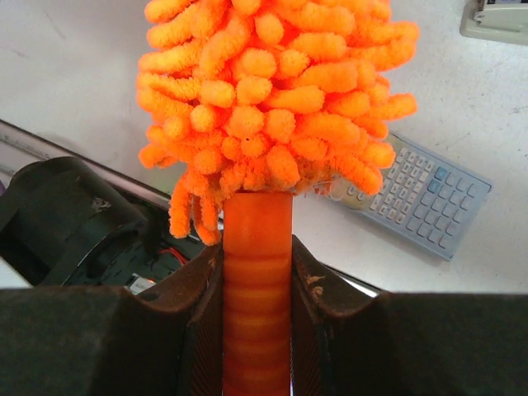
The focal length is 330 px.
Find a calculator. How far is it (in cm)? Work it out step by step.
Pixel: (430, 198)
Endpoints: (389, 228), (431, 151)
Apparent size = √((431 - 389)² + (228 - 151)²) = 88 px
Real size ≈ 7.9 cm
Distance = focal length × real size / apparent size = 330 × 7.9 / 88 = 29.6 cm
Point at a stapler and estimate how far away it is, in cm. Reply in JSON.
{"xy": [488, 20], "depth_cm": 28.8}
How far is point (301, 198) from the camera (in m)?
0.32
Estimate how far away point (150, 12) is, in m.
0.11
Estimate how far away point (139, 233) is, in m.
0.23
